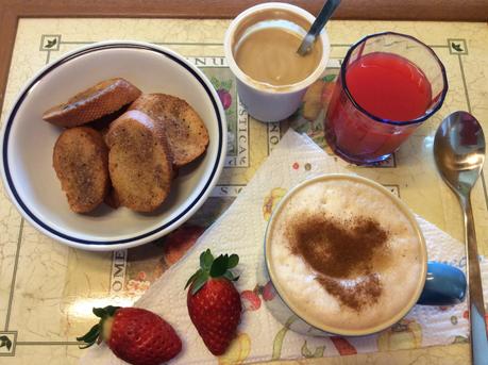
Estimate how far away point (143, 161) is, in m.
0.31
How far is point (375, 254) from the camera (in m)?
0.27
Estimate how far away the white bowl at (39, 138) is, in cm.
32.7
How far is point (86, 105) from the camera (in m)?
0.33
